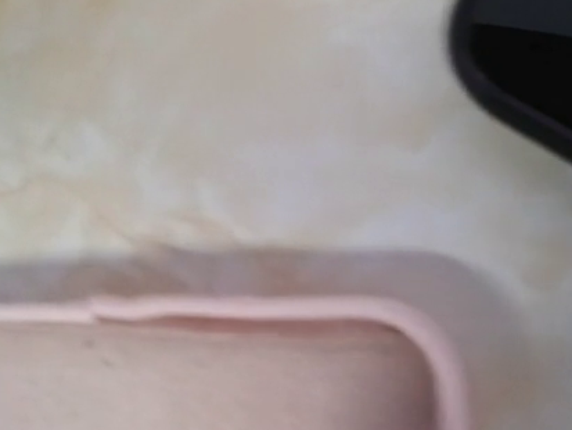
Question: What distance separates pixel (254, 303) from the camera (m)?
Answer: 0.12 meters

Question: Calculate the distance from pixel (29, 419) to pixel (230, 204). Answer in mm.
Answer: 63 millimeters

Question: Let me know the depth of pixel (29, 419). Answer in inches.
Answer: 5 inches

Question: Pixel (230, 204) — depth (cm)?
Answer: 13 centimeters

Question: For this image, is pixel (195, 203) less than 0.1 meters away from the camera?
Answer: no

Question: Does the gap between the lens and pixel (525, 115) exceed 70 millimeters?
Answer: yes

